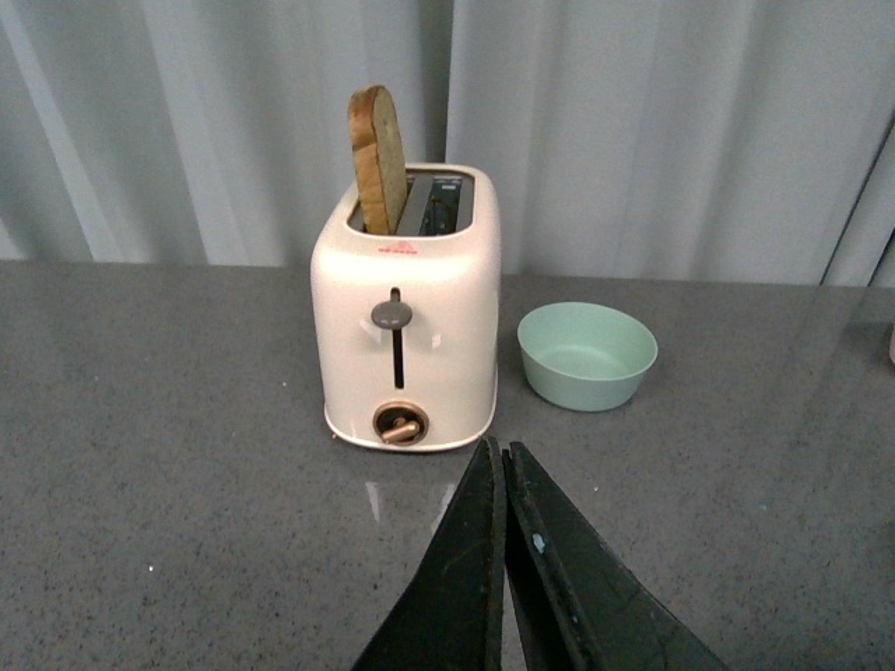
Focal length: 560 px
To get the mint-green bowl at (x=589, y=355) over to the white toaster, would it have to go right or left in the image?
left
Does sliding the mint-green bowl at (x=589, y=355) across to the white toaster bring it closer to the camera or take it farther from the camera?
closer
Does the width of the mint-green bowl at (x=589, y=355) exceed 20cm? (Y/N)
N.
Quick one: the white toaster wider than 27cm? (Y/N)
N.
